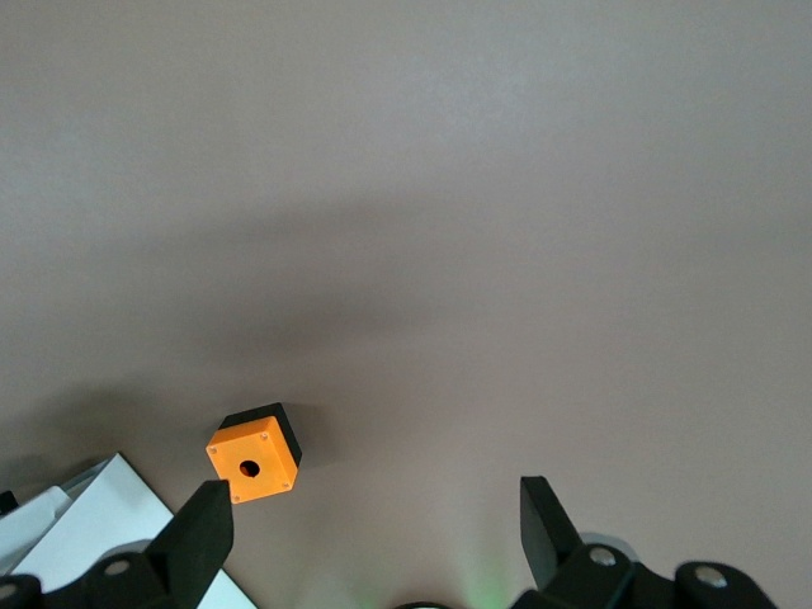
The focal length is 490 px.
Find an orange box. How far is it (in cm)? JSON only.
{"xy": [254, 456], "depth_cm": 52.2}
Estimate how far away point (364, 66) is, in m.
0.46
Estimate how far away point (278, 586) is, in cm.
66.3
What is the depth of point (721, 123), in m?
0.48
